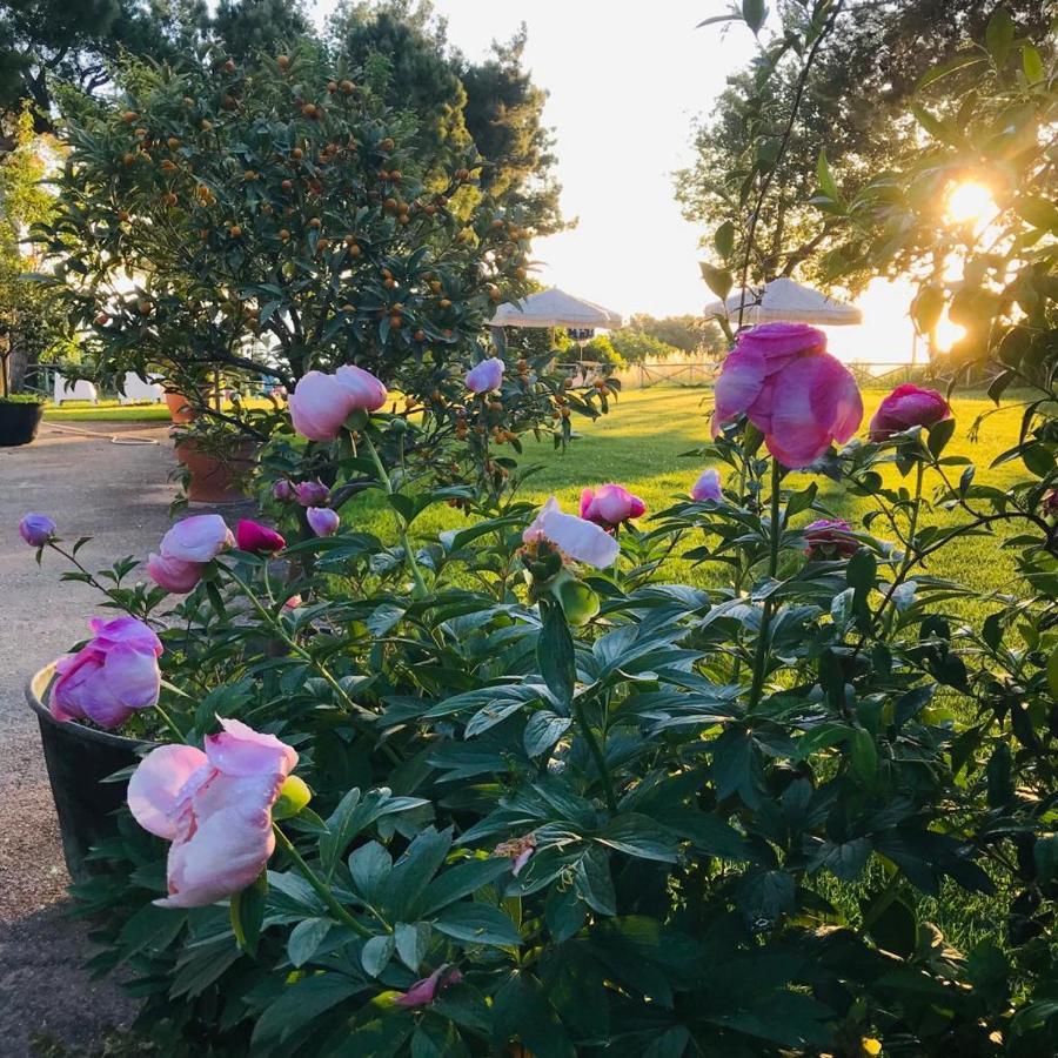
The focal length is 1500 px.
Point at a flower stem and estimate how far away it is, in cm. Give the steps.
Pixel: (770, 600)
Opposite edges: (751, 710), (777, 461)
Span in the image = √((777 - 751)² + (710 - 461)²) = 250 px
True span ≈ 21.7 cm
Depth = focal length · true span / span in the image = 1500 · 21.7 / 250 = 130.2 cm
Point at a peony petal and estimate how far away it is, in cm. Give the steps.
Pixel: (798, 415)
Opposite edges: (794, 469), (803, 357)
Span in the image = √((803 - 794)² + (469 - 357)²) = 112 px
True span ≈ 9.0 cm
Depth = focal length · true span / span in the image = 1500 · 9.0 / 112 = 120.5 cm
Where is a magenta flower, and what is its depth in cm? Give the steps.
Pixel: (213, 810)
Opposite edges: (180, 906), (239, 723)
Span in the image = √((239 - 180)² + (906 - 723)²) = 192 px
True span ≈ 14.1 cm
Depth = focal length · true span / span in the image = 1500 · 14.1 / 192 = 110.2 cm
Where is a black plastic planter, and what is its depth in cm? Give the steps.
Pixel: (80, 777)
Opposite edges: (52, 664), (96, 871)
Span in the image = √((96 - 52)² + (871 - 664)²) = 212 px
True span ≈ 29.2 cm
Depth = focal length · true span / span in the image = 1500 · 29.2 / 212 = 206.6 cm
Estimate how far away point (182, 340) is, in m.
2.827
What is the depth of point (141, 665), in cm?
132.6
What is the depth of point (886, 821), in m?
1.330
